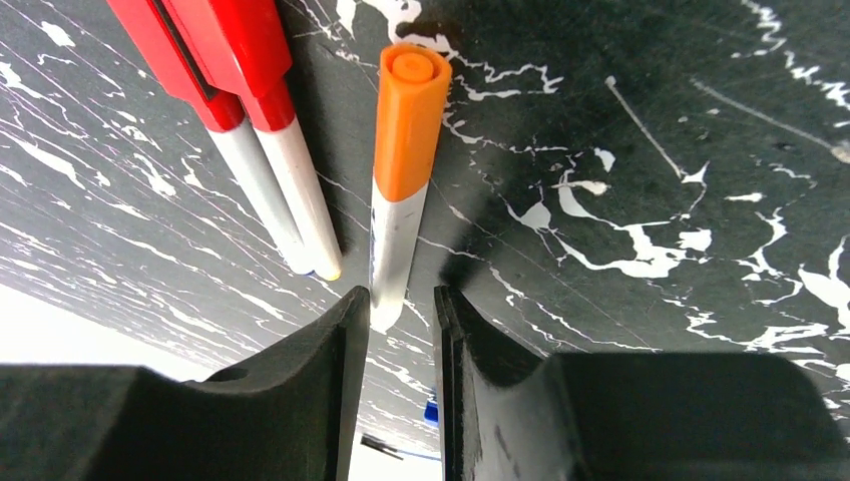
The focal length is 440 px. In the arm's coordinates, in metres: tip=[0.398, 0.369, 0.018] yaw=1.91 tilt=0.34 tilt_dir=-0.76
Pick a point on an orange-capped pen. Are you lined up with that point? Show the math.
Orange-capped pen: pixel (399, 180)
Going straight down, the gripper lands at: (401, 295)
Gap right in the image ≈ 0.004 m
Gap up in the image ≈ 0.068 m
Image right, in the arm's axes = (cos(yaw), sin(yaw)) = (cos(1.91), sin(1.91)) = (-0.333, 0.943)
Image up, in the arm's axes = (-sin(yaw), cos(yaw)) = (-0.943, -0.333)
Move = gap right · image right + gap up · image up = 0.004 · (-0.333, 0.943) + 0.068 · (-0.943, -0.333) = (-0.065, -0.019) m
New position = tip + move = (0.398, 0.369) + (-0.065, -0.019) = (0.333, 0.350) m
Length of the move = √((-0.065)² + (-0.019)²) = 0.068 m
Lined up (within 0.02 m)? 0.068 ≥ 0.02, so no
